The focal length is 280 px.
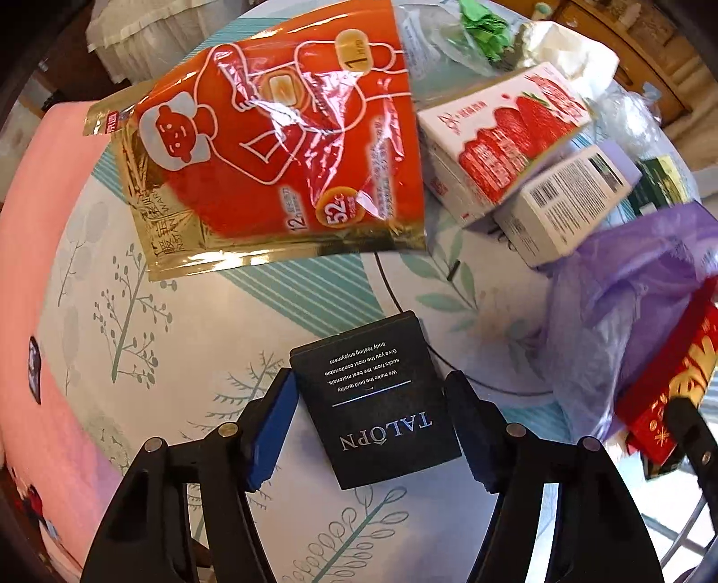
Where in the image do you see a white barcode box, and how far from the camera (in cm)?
(565,202), 9.4 cm

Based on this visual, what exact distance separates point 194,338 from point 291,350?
2.18 inches

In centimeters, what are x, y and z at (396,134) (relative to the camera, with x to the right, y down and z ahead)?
(0.9, -6.6, 9.0)

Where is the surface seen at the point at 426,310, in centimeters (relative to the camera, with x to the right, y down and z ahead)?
(2.5, 0.1, 12.4)

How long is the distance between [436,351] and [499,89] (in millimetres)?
133

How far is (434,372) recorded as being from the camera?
0.111 metres

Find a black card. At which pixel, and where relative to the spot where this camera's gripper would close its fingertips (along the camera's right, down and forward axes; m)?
(382, 430), offset (0.005, 0.017, -0.022)

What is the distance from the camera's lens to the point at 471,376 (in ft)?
0.402

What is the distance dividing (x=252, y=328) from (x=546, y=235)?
0.137m

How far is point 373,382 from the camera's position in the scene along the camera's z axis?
110 millimetres

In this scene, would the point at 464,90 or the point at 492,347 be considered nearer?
the point at 464,90

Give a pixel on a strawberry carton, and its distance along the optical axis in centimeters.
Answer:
[502, 134], 8.9 centimeters

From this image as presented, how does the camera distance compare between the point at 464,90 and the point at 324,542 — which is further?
the point at 324,542

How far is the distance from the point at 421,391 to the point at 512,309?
6.2 centimetres

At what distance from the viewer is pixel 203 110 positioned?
70 mm

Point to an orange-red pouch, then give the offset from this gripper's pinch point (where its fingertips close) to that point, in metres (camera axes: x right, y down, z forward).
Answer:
(278, 148), offset (-0.035, -0.096, -0.042)

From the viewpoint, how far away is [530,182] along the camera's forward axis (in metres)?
0.094

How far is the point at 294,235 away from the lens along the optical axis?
0.116m

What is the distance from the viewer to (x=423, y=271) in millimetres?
125

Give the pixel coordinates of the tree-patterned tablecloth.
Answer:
(134, 367)

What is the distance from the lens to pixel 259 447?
0.229ft

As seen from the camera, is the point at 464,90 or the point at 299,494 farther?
the point at 299,494
